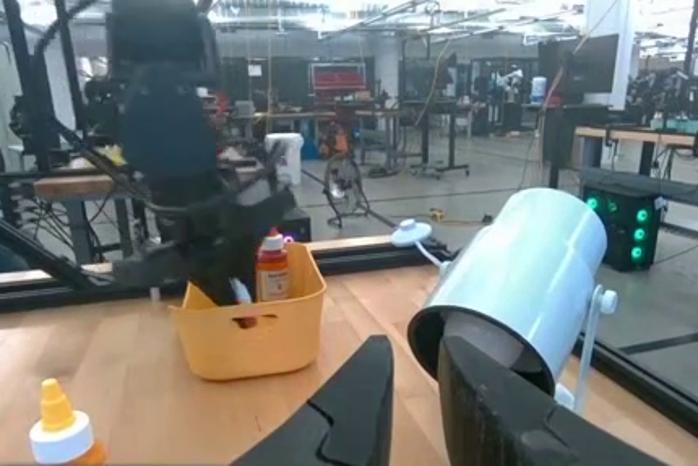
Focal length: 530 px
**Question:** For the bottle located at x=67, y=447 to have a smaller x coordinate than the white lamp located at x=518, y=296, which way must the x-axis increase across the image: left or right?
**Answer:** right

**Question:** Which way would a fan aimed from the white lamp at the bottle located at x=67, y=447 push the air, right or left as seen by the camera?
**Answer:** left

